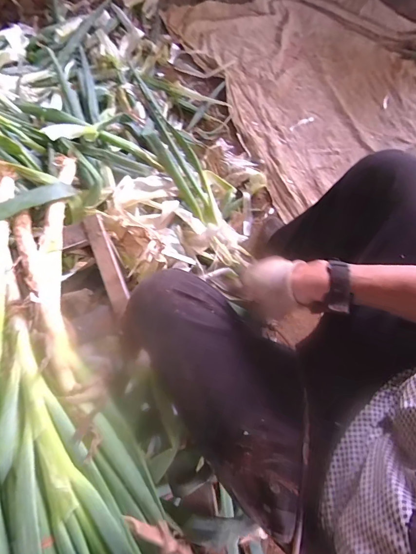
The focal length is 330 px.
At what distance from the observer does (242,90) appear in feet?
3.730

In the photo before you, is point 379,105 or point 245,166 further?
point 379,105

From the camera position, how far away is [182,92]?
3.529 feet

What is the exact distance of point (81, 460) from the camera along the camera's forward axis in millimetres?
408

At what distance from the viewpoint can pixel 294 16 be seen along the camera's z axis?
1.242m

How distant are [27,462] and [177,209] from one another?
0.637 m

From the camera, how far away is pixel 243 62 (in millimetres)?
1193

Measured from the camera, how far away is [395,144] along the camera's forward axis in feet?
3.610

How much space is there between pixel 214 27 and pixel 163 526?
1488mm

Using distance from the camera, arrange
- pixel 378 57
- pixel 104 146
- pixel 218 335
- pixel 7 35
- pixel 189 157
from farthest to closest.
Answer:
pixel 378 57 > pixel 7 35 > pixel 189 157 > pixel 104 146 > pixel 218 335

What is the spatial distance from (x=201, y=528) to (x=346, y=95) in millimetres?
1327

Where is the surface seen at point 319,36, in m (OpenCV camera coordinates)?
(0.419, -0.902, 1.218)

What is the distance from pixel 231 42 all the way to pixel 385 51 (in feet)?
1.975

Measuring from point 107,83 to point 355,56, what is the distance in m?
0.926

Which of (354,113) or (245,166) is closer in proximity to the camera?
(245,166)

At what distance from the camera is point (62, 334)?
467 millimetres

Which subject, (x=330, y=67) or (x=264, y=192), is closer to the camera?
(x=264, y=192)

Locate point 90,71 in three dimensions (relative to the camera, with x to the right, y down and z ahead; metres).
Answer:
(-0.381, -0.664, 1.053)

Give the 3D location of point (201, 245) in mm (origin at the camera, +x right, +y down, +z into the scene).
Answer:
(-16, -83, 861)

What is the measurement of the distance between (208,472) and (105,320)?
10.96 inches

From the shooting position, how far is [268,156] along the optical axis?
1.060 m

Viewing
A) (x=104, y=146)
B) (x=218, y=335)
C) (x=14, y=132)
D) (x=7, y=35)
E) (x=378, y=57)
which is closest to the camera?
(x=218, y=335)

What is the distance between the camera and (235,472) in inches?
15.88
